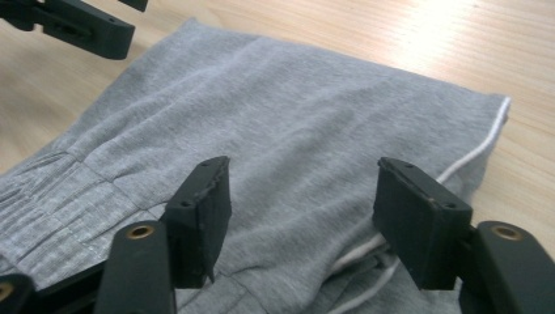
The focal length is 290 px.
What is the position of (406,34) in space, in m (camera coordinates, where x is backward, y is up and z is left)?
(-0.228, 0.099, -0.104)

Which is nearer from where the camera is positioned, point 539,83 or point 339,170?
point 339,170

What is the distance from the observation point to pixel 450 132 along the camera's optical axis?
131mm

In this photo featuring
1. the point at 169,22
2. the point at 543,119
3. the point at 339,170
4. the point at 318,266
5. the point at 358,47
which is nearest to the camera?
the point at 318,266

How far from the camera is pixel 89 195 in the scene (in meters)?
0.154

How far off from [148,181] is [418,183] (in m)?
0.124

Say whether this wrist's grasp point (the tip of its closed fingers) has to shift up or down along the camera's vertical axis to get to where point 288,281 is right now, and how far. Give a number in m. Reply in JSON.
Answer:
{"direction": "down", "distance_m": 0.041}

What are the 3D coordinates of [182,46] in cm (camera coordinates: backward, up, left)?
(-20.7, 8.1, 6.9)

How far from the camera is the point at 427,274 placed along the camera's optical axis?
0.070 metres

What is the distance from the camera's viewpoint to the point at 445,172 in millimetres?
98

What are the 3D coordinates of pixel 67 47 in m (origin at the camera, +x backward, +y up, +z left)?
(-0.256, 0.099, 0.190)

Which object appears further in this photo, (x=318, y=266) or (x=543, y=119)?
(x=543, y=119)

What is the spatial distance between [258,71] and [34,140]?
0.556ft

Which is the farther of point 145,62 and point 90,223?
point 145,62

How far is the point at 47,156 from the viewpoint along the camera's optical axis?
0.177 meters

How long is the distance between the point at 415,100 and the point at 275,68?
0.083 metres

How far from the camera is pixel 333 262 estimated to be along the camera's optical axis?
97 mm

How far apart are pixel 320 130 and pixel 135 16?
0.238m

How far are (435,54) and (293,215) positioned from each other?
0.176 meters

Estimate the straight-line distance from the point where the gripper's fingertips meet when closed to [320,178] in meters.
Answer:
0.024

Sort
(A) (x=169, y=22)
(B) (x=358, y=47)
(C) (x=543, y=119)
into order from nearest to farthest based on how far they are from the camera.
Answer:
(C) (x=543, y=119) < (B) (x=358, y=47) < (A) (x=169, y=22)

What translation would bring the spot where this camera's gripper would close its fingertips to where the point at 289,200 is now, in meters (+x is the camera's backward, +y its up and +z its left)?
(-0.018, -0.014, 0.003)

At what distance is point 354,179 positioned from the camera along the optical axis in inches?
4.49

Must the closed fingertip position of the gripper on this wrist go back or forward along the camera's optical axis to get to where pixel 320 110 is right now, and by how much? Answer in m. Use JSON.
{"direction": "forward", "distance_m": 0.041}

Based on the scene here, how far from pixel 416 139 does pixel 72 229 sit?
175 millimetres

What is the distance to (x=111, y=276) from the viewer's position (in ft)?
0.168

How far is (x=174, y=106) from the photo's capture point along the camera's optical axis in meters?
0.172
